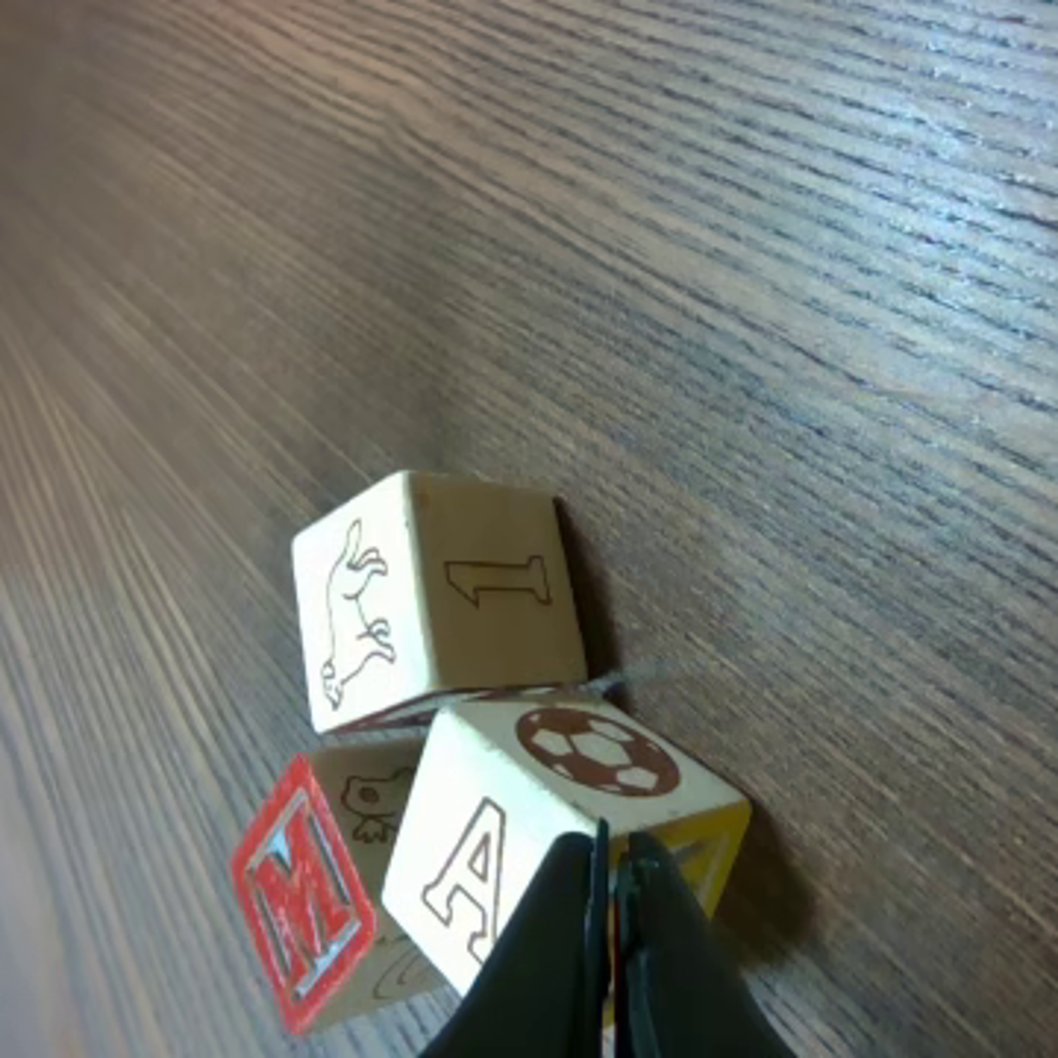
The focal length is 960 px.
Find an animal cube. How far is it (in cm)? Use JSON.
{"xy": [433, 592], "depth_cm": 12.3}
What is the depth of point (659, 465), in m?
0.129
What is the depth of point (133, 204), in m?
0.264
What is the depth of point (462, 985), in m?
0.109
